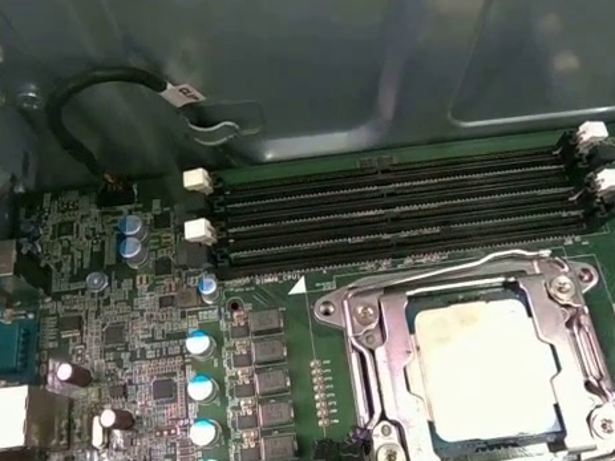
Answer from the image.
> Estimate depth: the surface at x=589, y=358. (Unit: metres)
0.173 m
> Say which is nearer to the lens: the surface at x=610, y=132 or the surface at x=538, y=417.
The surface at x=538, y=417
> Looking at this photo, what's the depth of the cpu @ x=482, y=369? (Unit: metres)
0.169 m
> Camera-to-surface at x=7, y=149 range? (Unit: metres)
0.155 m
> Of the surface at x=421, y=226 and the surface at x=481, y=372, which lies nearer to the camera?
The surface at x=481, y=372
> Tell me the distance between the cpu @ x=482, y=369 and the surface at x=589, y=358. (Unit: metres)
0.037 m
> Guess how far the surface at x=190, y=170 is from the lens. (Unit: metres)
0.211 m
